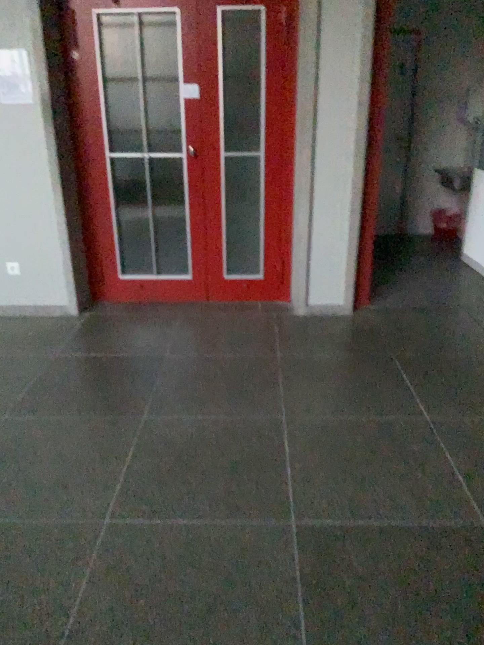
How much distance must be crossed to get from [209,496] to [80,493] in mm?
494

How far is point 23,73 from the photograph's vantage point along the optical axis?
3.32 meters

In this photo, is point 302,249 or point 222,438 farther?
point 302,249

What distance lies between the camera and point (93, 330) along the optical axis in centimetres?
354

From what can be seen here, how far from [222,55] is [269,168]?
30.8 inches

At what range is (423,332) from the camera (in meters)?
3.44

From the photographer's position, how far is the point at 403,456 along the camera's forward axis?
7.41 ft

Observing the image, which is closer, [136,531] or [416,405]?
[136,531]

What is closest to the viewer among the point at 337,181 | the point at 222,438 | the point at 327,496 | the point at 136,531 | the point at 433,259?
the point at 136,531

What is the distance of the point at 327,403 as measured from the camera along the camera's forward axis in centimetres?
266

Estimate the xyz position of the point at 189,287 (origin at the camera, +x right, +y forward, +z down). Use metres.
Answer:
(-0.39, 4.05, -0.21)

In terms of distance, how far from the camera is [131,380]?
289cm

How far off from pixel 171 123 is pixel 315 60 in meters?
1.03

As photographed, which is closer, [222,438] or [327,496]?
[327,496]

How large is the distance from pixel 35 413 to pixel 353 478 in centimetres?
152

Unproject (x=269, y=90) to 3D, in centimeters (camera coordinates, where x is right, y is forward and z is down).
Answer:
(19, 351, -147)

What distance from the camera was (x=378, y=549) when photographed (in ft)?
5.88

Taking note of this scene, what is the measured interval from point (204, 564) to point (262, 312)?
2264mm

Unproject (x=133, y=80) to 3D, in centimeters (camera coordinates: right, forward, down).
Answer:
(-71, 355, -155)

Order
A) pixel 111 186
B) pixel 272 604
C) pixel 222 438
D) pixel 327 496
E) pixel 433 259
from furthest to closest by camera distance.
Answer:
pixel 433 259 > pixel 111 186 > pixel 222 438 > pixel 327 496 > pixel 272 604

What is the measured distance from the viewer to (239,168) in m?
3.76

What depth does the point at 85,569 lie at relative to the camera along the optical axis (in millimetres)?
1727

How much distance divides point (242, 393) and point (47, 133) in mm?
2123
